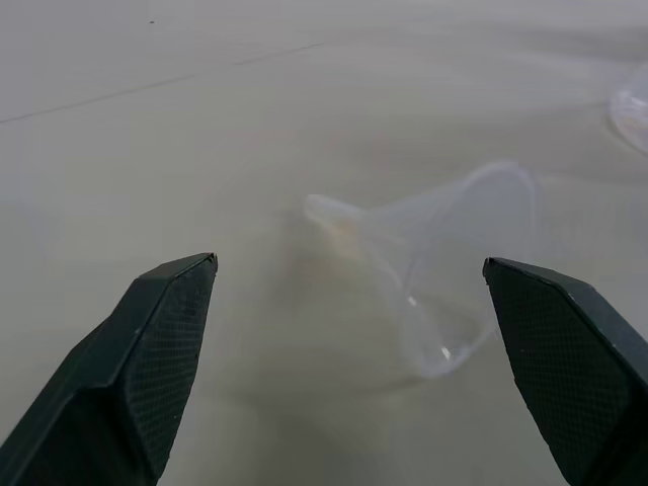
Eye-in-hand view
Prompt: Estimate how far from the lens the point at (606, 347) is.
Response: about 61 mm

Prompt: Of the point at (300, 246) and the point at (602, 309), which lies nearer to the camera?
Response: the point at (602, 309)

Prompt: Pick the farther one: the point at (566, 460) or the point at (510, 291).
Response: the point at (510, 291)

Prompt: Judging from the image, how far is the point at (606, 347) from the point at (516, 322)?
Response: about 25 mm

